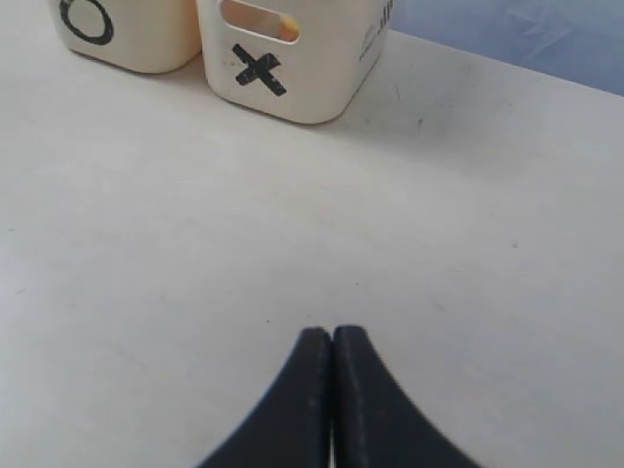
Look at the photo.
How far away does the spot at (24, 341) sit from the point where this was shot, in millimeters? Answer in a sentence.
I'd say 394 mm.
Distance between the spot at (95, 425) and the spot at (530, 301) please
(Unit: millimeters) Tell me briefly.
324 mm or so.
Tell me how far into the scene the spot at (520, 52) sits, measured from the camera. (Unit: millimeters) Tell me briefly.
Roughly 801 mm.
